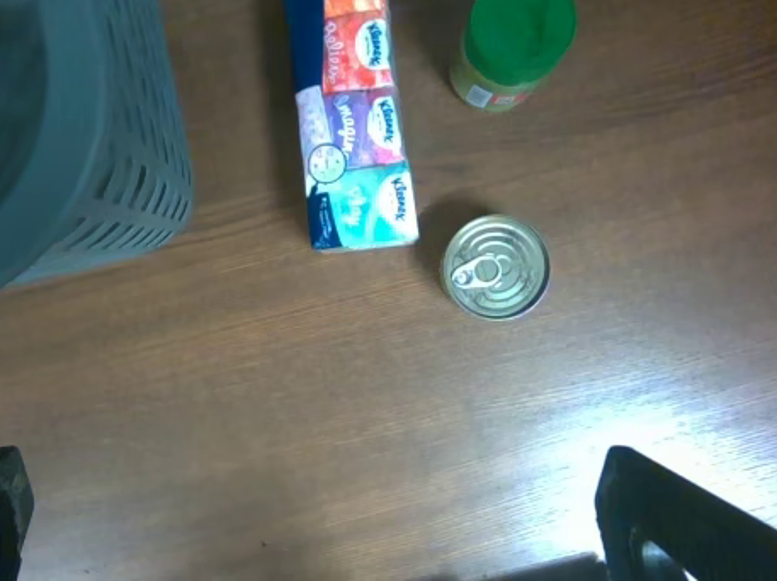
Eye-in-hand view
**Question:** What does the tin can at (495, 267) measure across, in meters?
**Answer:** It measures about 0.075 m.

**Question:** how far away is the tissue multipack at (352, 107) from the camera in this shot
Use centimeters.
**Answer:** Looks like 37.9 cm.

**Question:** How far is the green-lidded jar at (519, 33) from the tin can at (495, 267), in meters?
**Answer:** About 0.156 m.

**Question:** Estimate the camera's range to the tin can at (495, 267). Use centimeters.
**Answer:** It's about 39.6 cm away.

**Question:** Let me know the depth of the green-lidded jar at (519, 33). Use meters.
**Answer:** Close to 0.347 m.

